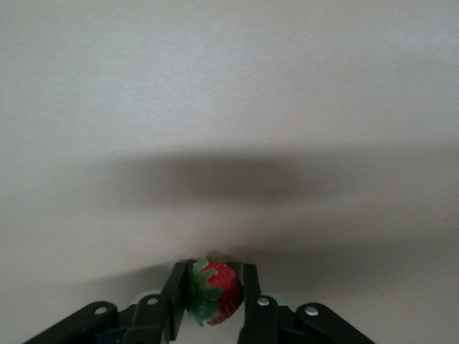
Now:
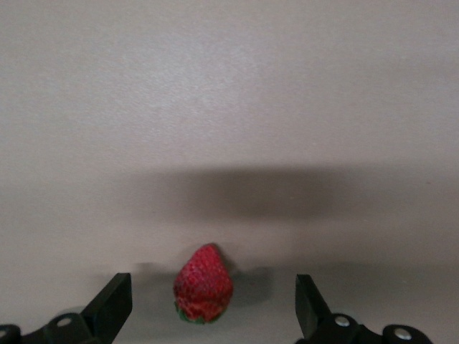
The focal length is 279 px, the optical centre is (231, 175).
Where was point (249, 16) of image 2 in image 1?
[282, 81]
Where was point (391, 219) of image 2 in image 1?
[415, 257]
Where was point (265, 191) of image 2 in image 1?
[303, 243]
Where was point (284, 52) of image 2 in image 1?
[316, 114]
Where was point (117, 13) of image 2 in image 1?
[151, 82]
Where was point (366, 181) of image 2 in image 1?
[393, 226]
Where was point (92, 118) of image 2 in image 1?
[130, 187]
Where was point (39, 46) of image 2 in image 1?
[71, 120]
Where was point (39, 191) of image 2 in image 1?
[79, 262]
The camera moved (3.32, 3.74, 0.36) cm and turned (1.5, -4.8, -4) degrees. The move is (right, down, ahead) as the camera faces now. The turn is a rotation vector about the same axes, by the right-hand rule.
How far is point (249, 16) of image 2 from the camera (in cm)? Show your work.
In image 1: (282, 81)
Lens distortion: small
With the camera's turn undone = (282, 81) rotated by (-1.5, 4.8, 4) degrees = (312, 92)
Shift in y = 92 - 16 = 76 px
Pixels from centre = 92 - 175 = -83 px
Depth = (focal length * move down - pixels from centre * move ahead) / shift = (279 * 3.74 - (-83) * 0.36) / 76 = (1043.46 - (-29.88)) / 76 = 1073.34 / 76 = 14.1 cm
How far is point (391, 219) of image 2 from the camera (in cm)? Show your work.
In image 1: (415, 257)
Lens distortion: small
With the camera's turn undone = (415, 257) rotated by (-1.5, 4.8, 4) degrees = (445, 285)
Shift in y = 285 - 219 = 66 px
Pixels from centre = 285 - 175 = 110 px
Depth = (focal length * move down - pixels from centre * move ahead) / shift = (279 * 3.74 - 110 * 0.36) / 66 = (1043.46 - 39.6) / 66 = 1003.86 / 66 = 15.2 cm
